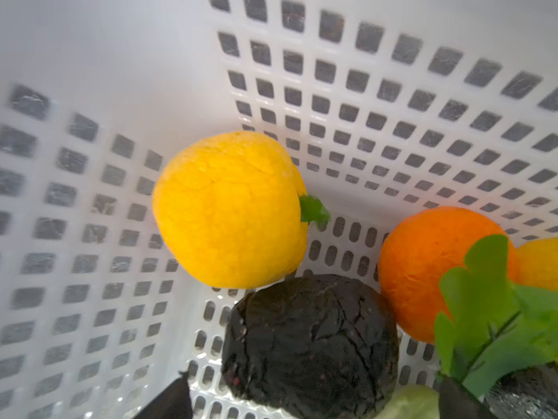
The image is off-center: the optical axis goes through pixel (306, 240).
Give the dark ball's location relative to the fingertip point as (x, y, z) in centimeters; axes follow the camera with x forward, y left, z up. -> 0.6, 0.1, 1.5
